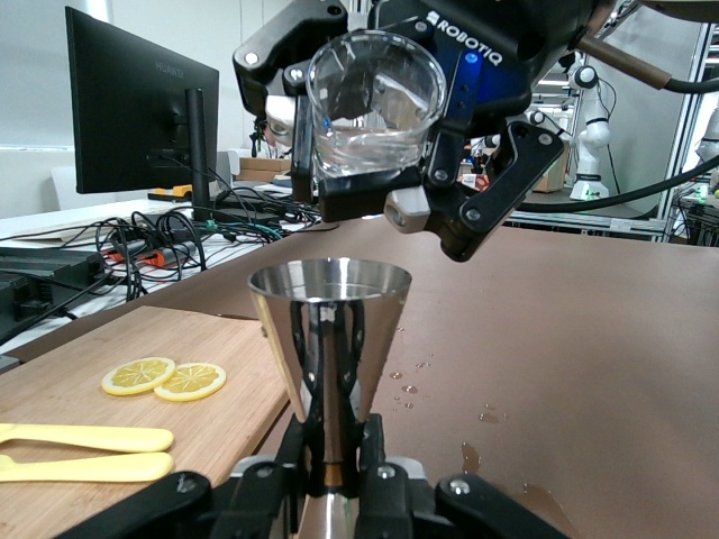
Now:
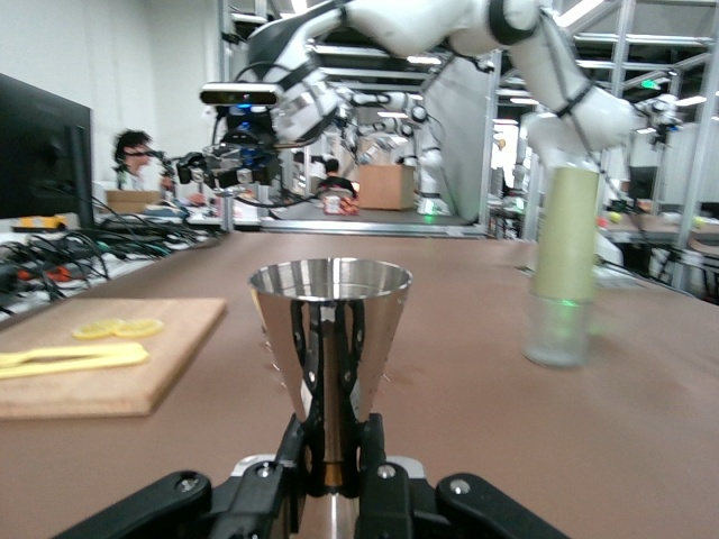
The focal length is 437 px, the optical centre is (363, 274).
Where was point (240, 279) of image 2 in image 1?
hidden
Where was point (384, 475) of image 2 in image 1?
on the gripper
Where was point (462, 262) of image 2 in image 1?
[656, 282]
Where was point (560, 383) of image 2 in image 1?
out of view
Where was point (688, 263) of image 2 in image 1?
out of view
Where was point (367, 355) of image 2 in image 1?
on the gripper
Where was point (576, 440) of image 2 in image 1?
out of view
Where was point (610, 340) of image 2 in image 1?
out of view
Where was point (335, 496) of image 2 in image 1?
moved
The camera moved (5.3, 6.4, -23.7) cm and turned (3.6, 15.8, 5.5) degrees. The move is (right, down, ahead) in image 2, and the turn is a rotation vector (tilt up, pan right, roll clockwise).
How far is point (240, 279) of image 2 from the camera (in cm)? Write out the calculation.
Match in image 1: hidden, so can't triangulate
Depth ≈ 93.7 cm
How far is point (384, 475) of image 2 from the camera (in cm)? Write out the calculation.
Match in image 1: it moves with the camera, so can't triangulate
Depth ≈ 11.6 cm
